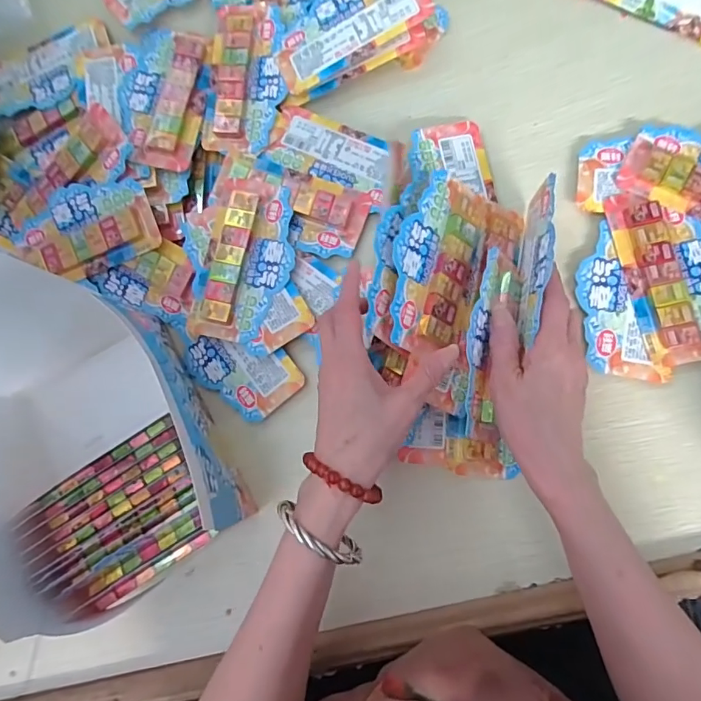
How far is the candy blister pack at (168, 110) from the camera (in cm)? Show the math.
Opposite edges: (173, 32), (151, 167)
Real size ≈ 13.0 cm
Apparent size = √((173 - 151)² + (167 - 32)²) = 137 px
Focal length ≈ 470 px
Depth = focal length · real size / apparent size = 470 · 13.0 / 137 = 44.6 cm
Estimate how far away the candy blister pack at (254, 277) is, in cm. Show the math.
Opposite edges: (228, 179), (238, 343)
Real size ≈ 14.5 cm
Apparent size = √((238 - 228)² + (343 - 179)²) = 164 px
Depth = focal length · real size / apparent size = 470 · 14.5 / 164 = 41.6 cm
